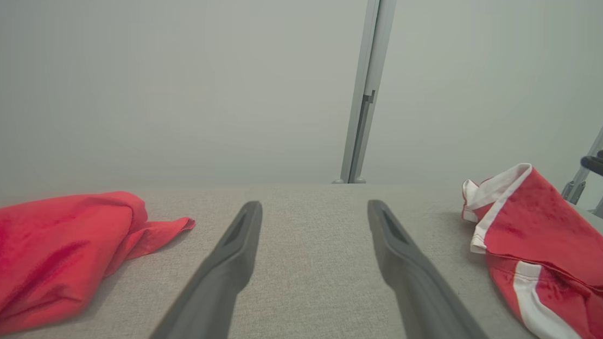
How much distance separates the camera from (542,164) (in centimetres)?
93.1

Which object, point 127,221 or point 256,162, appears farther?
point 256,162

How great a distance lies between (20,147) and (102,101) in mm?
206

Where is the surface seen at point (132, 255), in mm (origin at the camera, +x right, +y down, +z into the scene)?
(-166, 84, 269)

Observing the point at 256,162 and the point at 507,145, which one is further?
the point at 507,145

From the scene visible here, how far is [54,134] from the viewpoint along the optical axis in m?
0.589

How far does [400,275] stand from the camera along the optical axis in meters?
0.073

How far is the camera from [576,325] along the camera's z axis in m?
0.195

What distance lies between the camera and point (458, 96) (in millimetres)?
767

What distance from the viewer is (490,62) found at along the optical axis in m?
0.734

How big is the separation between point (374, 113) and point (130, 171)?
25.30 inches

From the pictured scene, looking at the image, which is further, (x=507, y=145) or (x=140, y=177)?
(x=507, y=145)

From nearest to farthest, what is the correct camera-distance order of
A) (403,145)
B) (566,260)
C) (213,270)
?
(213,270) → (566,260) → (403,145)

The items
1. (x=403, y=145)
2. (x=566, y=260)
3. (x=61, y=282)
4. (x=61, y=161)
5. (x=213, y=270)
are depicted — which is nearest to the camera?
(x=213, y=270)

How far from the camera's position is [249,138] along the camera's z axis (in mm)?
694

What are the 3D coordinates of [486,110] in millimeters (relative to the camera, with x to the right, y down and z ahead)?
(580, -184, 802)

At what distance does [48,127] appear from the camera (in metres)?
0.581

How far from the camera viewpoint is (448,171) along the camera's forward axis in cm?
88.0

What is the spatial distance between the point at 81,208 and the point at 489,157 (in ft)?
3.491

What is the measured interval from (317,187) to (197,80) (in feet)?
1.241

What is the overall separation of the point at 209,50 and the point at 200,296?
2.049 ft

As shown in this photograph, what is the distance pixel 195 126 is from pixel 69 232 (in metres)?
0.455

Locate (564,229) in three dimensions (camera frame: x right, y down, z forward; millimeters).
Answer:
(304, 70, 283)
